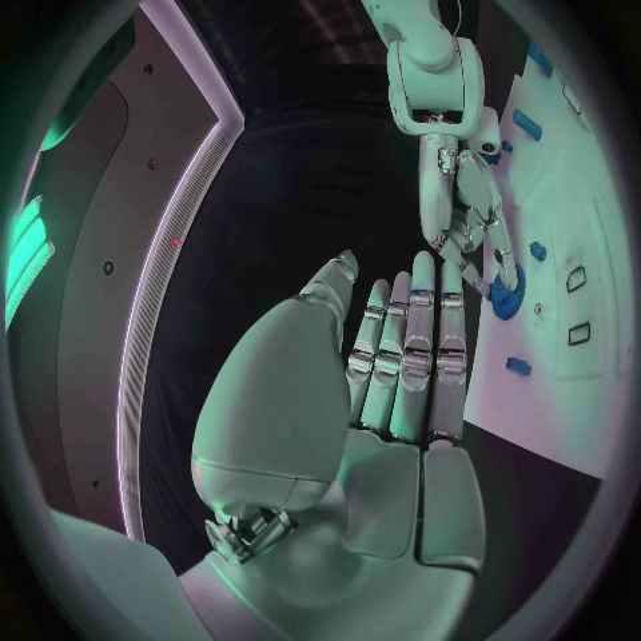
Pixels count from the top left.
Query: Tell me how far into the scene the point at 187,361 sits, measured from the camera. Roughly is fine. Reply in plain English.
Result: 79 cm or so.
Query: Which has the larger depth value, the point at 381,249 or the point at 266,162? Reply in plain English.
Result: It would be the point at 266,162.
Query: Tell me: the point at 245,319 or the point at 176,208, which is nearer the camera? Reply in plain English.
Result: The point at 245,319 is the nearer one.
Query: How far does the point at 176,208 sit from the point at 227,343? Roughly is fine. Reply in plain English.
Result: ~98 cm
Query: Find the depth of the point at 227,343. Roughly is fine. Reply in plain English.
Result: It's roughly 73 cm from the lens.
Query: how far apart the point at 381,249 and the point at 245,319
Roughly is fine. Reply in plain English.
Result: Estimated: 58 cm.
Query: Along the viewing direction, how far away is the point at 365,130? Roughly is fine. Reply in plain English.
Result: Somewhere near 73 cm.
